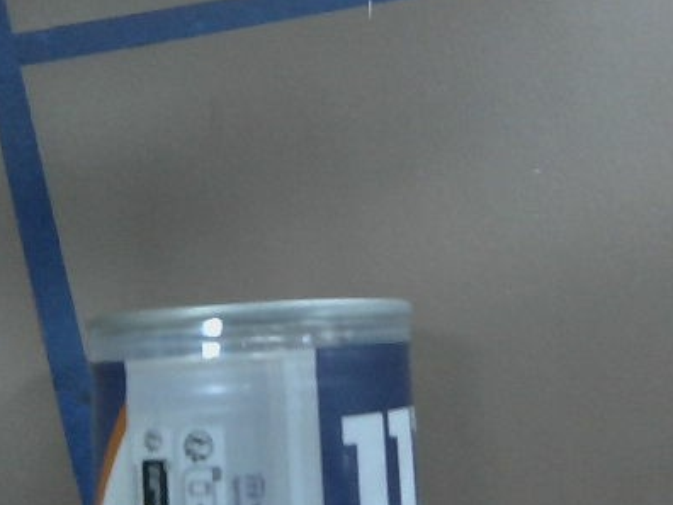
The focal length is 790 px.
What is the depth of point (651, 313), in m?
0.243
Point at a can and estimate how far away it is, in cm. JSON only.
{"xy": [254, 424], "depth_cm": 15.2}
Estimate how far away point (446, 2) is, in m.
0.245
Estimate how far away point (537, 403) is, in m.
0.235
